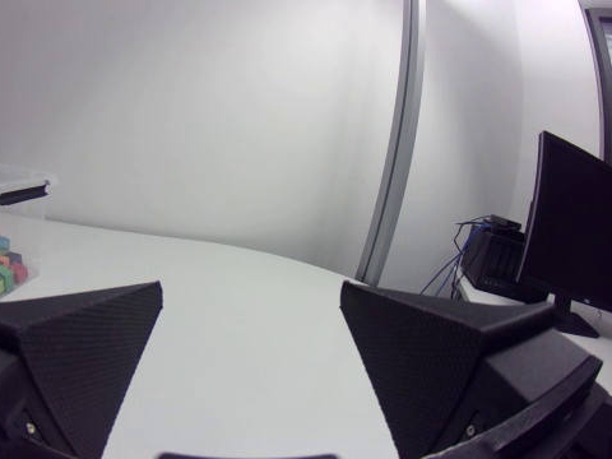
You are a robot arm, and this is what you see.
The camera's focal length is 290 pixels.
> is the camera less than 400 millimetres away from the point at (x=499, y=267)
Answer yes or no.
no
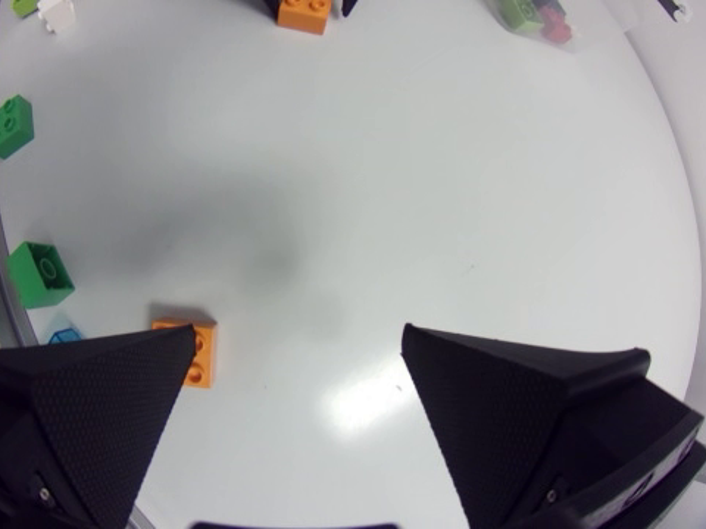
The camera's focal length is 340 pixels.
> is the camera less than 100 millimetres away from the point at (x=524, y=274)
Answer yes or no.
no
